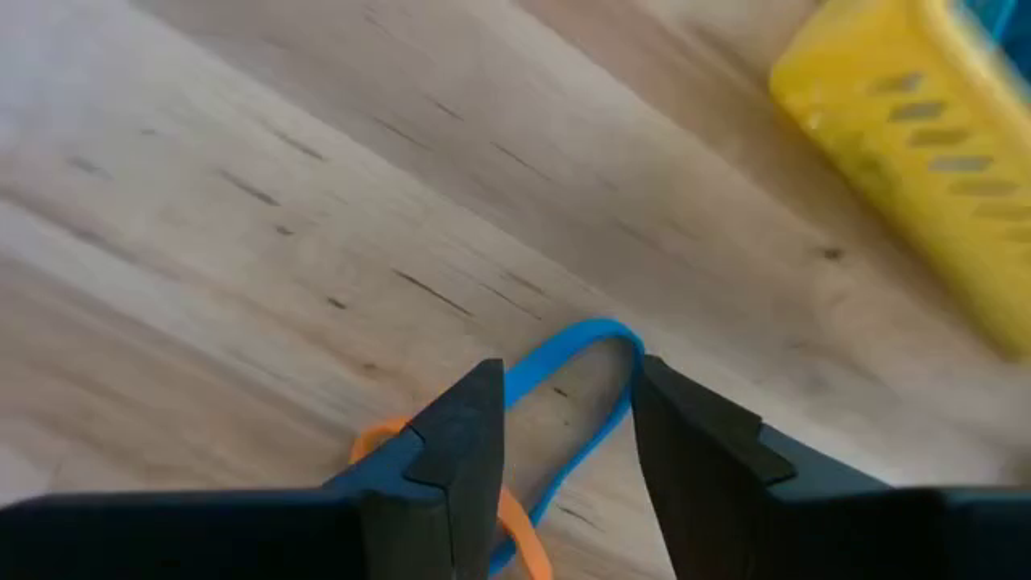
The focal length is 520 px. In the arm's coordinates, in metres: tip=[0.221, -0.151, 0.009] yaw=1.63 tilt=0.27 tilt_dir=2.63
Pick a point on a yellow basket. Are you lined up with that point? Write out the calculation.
Yellow basket: at (896, 86)
Going straight down, the gripper lands at: (557, 354)
Offset right in the picture ≈ 0.052 m
Offset up in the picture ≈ 0.056 m
Picture right, in the arm's axes = (cos(yaw), sin(yaw)) = (cos(1.63), sin(1.63)) = (-0.059, 0.998)
Picture up, in the arm's axes = (-sin(yaw), cos(yaw)) = (-0.998, -0.059)
Move = offset right · picture right + offset up · picture up = 0.052 · (-0.059, 0.998) + 0.056 · (-0.998, -0.059) = (-0.059, 0.049) m
Goal = tip + move = (0.221, -0.151) + (-0.059, 0.049) = (0.162, -0.102) m
Length of the move = √((-0.059)² + 0.049²) = 0.077 m
Lined up (within 0.02 m)? 0.077 ≥ 0.02, so no
